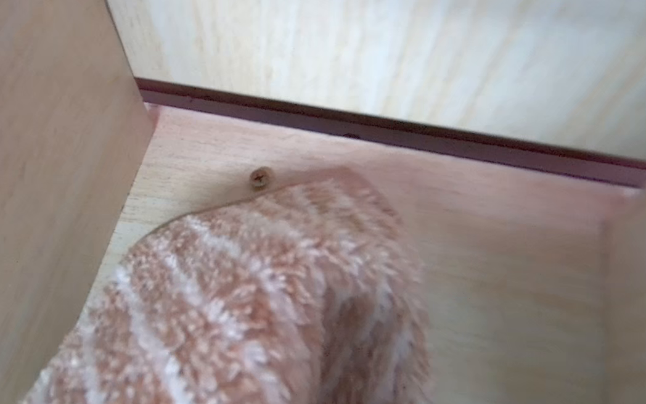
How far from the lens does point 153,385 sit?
0.067 m

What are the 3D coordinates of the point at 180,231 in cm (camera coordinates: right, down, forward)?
(-3.6, 0.7, 9.8)

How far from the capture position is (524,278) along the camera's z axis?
0.160m

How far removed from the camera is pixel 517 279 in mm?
160

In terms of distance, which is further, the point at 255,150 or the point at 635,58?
the point at 255,150

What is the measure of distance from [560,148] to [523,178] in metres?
0.021

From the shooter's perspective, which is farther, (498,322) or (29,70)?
(498,322)

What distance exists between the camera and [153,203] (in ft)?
0.533

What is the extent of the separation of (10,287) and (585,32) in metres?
0.164

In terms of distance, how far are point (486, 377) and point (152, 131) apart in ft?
0.510

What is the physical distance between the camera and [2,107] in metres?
0.094

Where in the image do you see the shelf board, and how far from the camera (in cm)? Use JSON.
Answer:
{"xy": [491, 295], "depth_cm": 15.7}

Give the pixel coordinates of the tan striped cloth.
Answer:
(203, 359)

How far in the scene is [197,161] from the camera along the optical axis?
0.172m

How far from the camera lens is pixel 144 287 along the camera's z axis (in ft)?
0.280

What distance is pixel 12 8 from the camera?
94 mm

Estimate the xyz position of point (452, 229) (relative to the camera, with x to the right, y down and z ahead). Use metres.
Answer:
(0.046, 0.010, 0.167)

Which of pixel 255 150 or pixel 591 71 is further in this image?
pixel 255 150

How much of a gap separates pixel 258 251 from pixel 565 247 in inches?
4.84
